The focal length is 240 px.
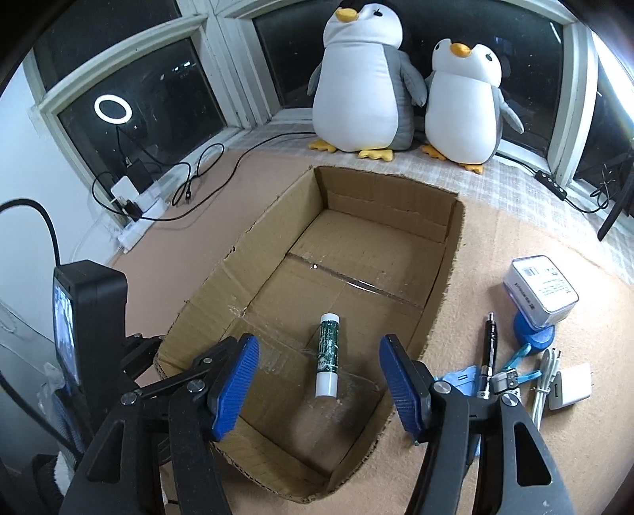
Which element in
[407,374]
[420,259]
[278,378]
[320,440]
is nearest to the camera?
[407,374]

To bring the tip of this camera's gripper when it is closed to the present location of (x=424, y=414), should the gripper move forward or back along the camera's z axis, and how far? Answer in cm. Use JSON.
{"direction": "back", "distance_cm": 6.5}

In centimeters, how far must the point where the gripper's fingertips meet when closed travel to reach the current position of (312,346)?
7.6

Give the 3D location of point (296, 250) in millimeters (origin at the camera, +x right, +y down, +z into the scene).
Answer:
(-24, -26, 261)

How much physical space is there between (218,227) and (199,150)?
33.1 cm

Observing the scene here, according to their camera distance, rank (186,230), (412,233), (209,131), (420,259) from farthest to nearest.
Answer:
(209,131) > (186,230) > (412,233) > (420,259)

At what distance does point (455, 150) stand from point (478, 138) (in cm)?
4.4

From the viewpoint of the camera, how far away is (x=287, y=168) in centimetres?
38.0

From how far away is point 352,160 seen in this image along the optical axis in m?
0.360

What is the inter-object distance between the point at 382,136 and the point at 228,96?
429mm

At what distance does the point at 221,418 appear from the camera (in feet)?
0.209

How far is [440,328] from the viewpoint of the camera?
0.190 metres

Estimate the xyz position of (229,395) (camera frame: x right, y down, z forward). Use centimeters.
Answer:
(-3.1, 4.2, 7.4)

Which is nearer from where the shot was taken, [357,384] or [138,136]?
[357,384]

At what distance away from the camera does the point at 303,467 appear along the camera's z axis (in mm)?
142

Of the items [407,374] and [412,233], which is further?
[412,233]

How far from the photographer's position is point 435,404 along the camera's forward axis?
0.068 metres

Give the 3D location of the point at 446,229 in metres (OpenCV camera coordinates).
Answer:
(0.127, -0.045, 0.216)

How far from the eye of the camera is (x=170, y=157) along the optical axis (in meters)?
0.457

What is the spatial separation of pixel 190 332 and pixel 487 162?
480mm

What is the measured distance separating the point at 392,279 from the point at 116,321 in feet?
0.691

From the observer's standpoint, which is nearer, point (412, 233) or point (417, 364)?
point (417, 364)

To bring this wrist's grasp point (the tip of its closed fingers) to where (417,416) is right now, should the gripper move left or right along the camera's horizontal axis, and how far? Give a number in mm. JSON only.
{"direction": "right", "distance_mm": 31}

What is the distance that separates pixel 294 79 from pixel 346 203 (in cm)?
44.3

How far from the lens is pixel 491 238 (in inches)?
8.95

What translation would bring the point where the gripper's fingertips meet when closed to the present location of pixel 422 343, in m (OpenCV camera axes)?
(0.062, 0.005, 0.006)

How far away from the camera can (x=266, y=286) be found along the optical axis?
0.812 feet
